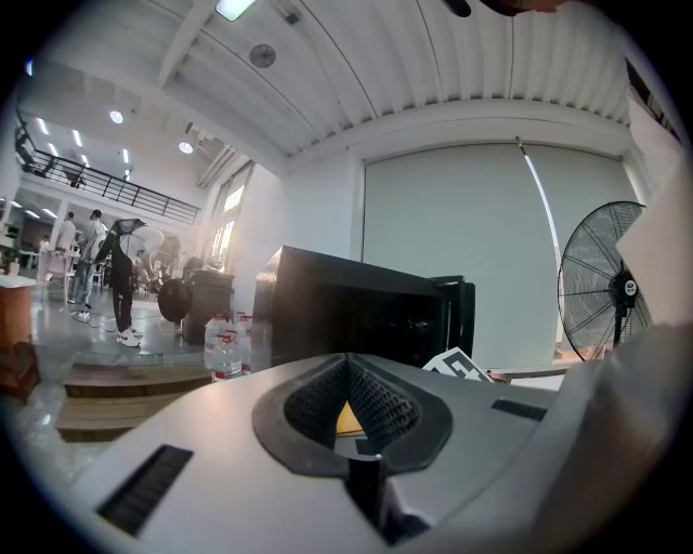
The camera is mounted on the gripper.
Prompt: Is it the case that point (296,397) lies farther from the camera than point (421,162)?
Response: no

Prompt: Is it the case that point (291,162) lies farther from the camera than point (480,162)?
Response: yes

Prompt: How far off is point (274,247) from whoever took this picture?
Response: 2.06 meters

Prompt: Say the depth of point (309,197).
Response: 1.89 meters

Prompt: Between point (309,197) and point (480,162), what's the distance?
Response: 1.97 meters

